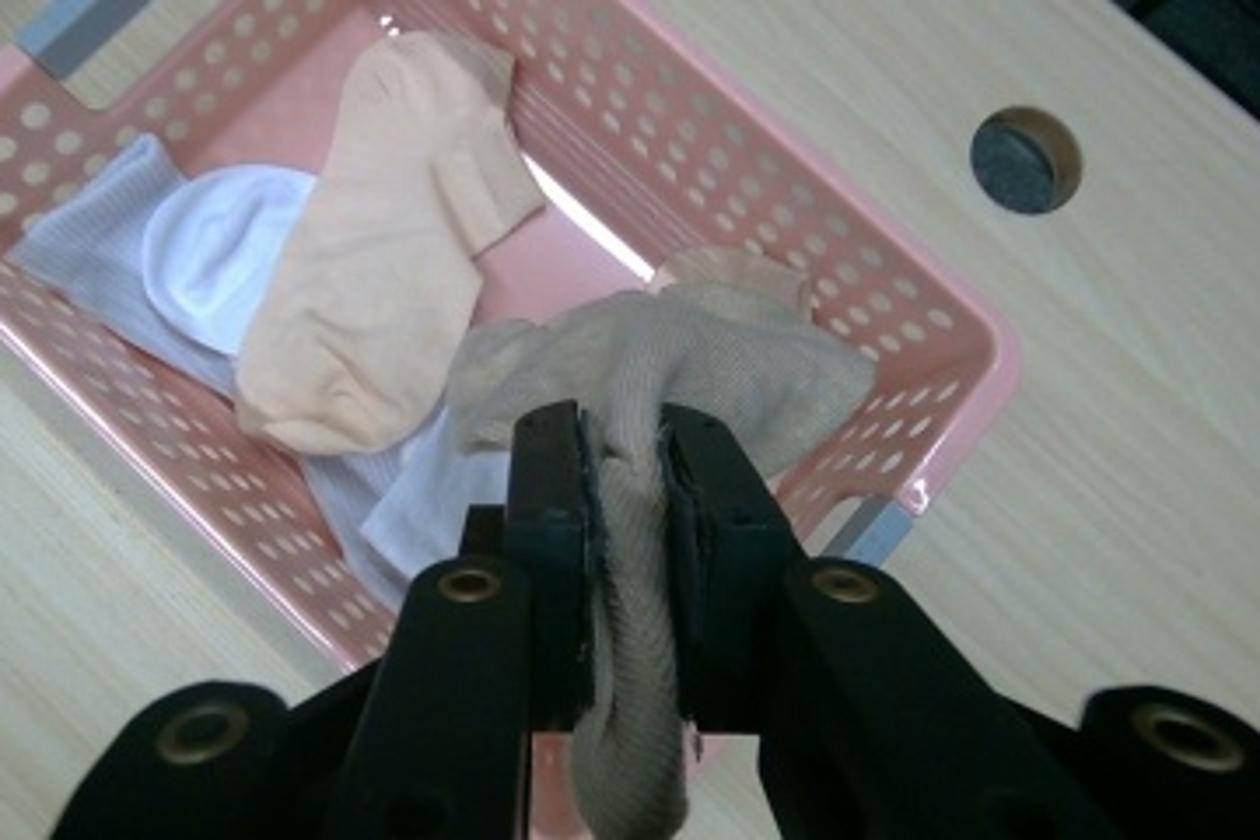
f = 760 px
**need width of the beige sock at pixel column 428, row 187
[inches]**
That'd be about 3.0 in.

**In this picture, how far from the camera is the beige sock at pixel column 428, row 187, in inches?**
It's roughly 12.1 in from the lens.

